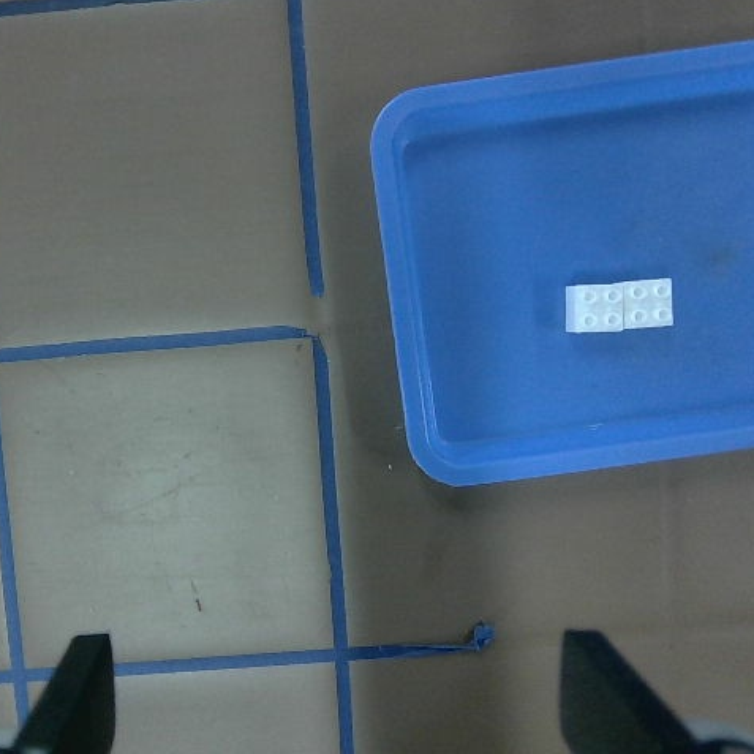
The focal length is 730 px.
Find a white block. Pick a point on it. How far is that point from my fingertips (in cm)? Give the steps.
Where the fingertips would meet: at (340, 640), depth ≈ 16.0 cm
White block: at (593, 307), depth ≈ 49.9 cm
Forward = object depth - fingertip depth = 49.9 - 16.0 = 33.9 cm
Right of the fingertips ≈ 19.8 cm
Down from the fingertips ≈ -10.5 cm
Straight-line distance = √(forward² + right² + down²) = √(33.9² + 19.8² + (-10.5)²) = 40.6 cm
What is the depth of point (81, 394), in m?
0.530
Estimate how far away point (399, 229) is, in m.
0.485
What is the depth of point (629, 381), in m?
0.519
